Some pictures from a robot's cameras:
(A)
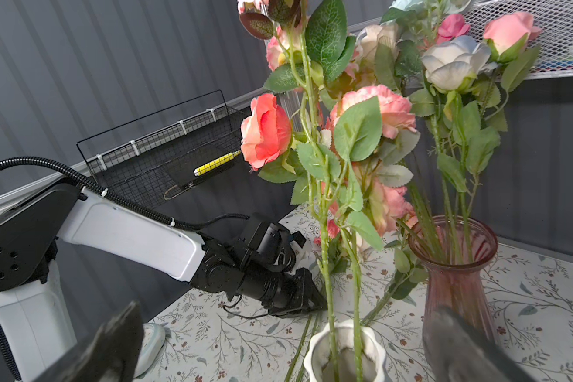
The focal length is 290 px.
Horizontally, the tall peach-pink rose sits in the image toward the right.
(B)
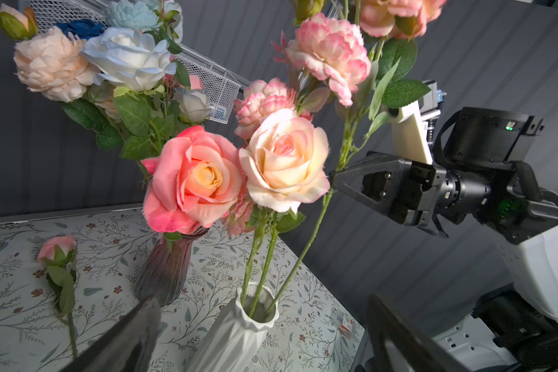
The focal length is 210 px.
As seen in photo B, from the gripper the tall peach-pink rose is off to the left.
